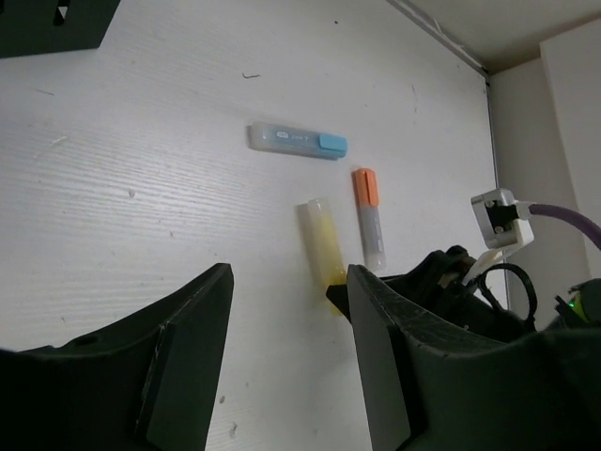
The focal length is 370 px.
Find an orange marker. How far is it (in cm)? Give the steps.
Location: (363, 178)
Edge pixels: (363, 168), (377, 269)
Span in the image = sqrt((377 - 363)^2 + (269 - 168)^2) = 102 px
True span: about 11.7 cm
Distance = focal length * true span / span in the image = 370 * 11.7 / 102 = 42.4 cm
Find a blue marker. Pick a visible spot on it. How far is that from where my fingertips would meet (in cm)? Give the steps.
Where the fingertips would meet: pixel (288, 270), depth: about 14.9 cm
Blue marker: pixel (266, 136), depth: about 33.9 cm
Forward = object depth - fingertip depth = 33.9 - 14.9 = 19.0 cm
Right of the fingertips: about -2.8 cm
Down from the fingertips: about -10.3 cm
Total distance = sqrt(forward^2 + right^2 + down^2) = sqrt(19.0^2 + (-2.8)^2 + (-10.3)^2) = 21.8 cm
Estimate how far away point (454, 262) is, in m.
0.26
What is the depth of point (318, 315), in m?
0.36
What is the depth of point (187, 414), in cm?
9.4
